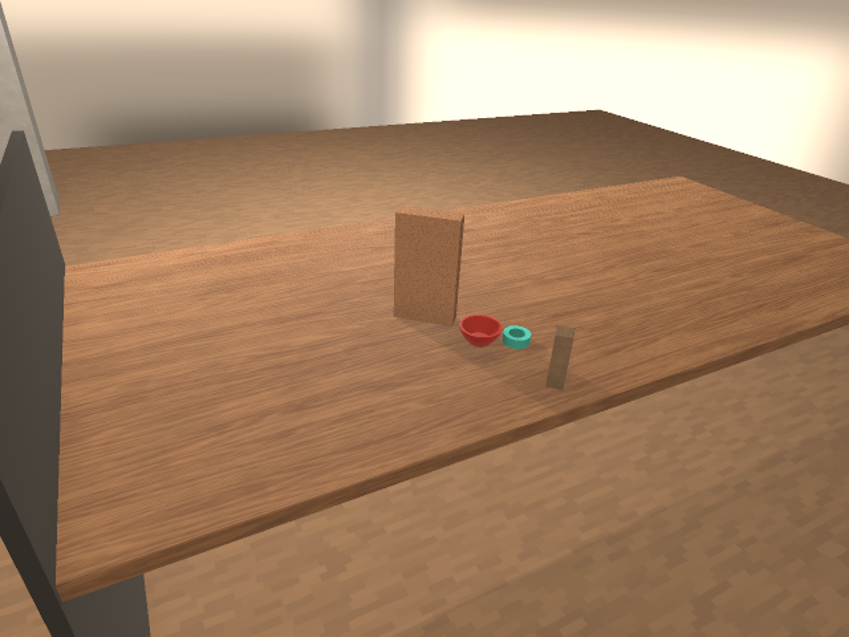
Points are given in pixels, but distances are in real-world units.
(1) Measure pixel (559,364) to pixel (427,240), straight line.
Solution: around 32.4 centimeters
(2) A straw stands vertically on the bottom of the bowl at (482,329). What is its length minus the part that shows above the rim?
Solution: around 2.9 centimeters
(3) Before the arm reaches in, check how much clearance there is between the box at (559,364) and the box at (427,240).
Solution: around 22.0 centimeters
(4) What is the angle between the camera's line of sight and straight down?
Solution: around 59°
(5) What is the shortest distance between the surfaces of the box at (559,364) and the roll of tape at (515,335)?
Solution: around 8.7 centimeters
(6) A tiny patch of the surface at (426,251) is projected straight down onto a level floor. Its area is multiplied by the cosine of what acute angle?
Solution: around 90°
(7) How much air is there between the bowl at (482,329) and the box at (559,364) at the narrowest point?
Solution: around 11.1 centimeters
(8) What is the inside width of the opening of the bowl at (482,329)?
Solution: around 7.2 centimeters
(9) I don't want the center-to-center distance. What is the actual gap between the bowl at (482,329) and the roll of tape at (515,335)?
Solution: around 0.9 centimeters
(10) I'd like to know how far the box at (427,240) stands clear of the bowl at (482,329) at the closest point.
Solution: around 2.9 centimeters
